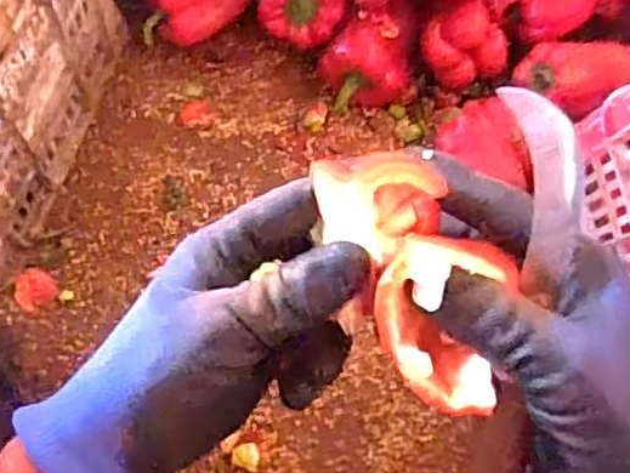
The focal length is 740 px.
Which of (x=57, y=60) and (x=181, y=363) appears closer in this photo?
(x=181, y=363)

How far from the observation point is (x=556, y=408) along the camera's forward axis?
275 millimetres

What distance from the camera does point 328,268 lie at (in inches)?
11.31

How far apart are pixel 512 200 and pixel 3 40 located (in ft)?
1.332

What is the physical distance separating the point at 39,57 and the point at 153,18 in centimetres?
22.1

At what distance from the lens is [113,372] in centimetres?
28.9

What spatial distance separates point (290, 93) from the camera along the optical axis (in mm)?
835

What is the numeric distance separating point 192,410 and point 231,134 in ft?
1.777

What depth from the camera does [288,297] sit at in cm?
28.7

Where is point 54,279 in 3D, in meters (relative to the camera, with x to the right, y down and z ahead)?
(-0.263, 0.044, 0.730)

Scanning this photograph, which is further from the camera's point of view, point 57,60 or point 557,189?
point 57,60

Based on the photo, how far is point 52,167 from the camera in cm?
74.1

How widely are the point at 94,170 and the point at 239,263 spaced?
20.20 inches

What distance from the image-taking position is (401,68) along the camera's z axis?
0.794 metres

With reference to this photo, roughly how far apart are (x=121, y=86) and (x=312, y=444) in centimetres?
43.7

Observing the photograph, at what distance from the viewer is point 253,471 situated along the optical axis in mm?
706

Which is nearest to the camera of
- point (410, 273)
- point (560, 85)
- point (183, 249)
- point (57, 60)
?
point (410, 273)

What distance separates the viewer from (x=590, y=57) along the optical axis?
763 millimetres

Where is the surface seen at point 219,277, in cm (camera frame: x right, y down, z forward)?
(-4.0, 1.7, 30.8)

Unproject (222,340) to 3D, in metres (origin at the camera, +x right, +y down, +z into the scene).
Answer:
(-0.036, 0.040, 0.284)

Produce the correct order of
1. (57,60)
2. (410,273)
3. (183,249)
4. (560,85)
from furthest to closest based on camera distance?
(560,85) > (57,60) > (183,249) > (410,273)

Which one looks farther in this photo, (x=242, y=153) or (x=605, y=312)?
(x=242, y=153)

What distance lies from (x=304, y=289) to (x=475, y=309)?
6.4 cm
